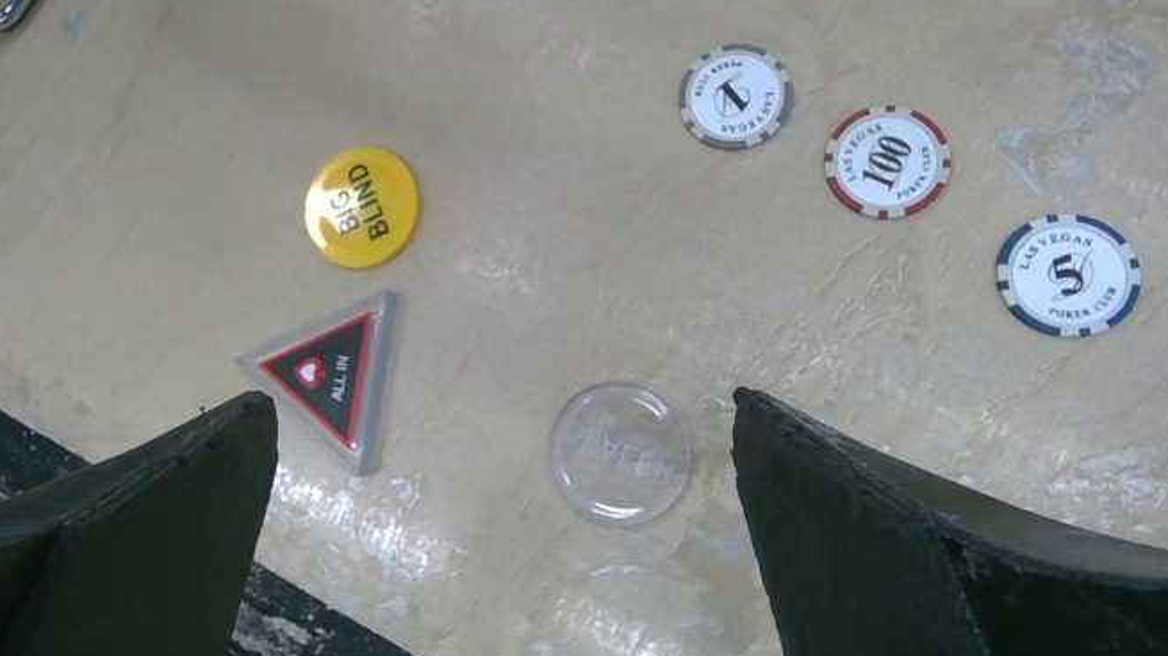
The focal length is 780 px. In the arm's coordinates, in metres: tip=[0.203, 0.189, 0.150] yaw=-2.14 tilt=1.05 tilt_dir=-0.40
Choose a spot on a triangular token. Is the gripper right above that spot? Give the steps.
Triangular token: pixel (320, 366)
Spot straight below the gripper: (612, 429)
Offset right in the image ≈ -0.113 m
Offset up in the image ≈ 0.024 m
Image right, in the arm's axes = (cos(yaw), sin(yaw)) = (cos(-2.14), sin(-2.14)) = (-0.539, -0.842)
Image up, in the arm's axes = (-sin(yaw), cos(yaw)) = (0.842, -0.539)
Move = offset right × image right + offset up × image up = -0.113 × (-0.539, -0.842) + 0.024 × (0.842, -0.539) = (0.081, 0.082) m
Target = tip + move = (0.203, 0.189) + (0.081, 0.082) = (0.284, 0.271) m
Length of the move = √(0.081² + 0.082²) = 0.115 m
Lined up (within 0.02 m)? 0.115 ≥ 0.02, so no
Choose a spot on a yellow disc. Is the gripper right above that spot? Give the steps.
Yellow disc: pixel (361, 195)
Spot straight below the gripper: (612, 429)
Offset right in the image ≈ -0.098 m
Offset up in the image ≈ 0.093 m
Image right, in the arm's axes = (cos(yaw), sin(yaw)) = (cos(-2.14), sin(-2.14)) = (-0.539, -0.842)
Image up, in the arm's axes = (-sin(yaw), cos(yaw)) = (0.842, -0.539)
Move = offset right × image right + offset up × image up = -0.098 × (-0.539, -0.842) + 0.093 × (0.842, -0.539) = (0.131, 0.032) m
Target = tip + move = (0.203, 0.189) + (0.131, 0.032) = (0.334, 0.221) m
Length of the move = √(0.131² + 0.032²) = 0.135 m
Lined up (within 0.02 m)? 0.135 ≥ 0.02, so no
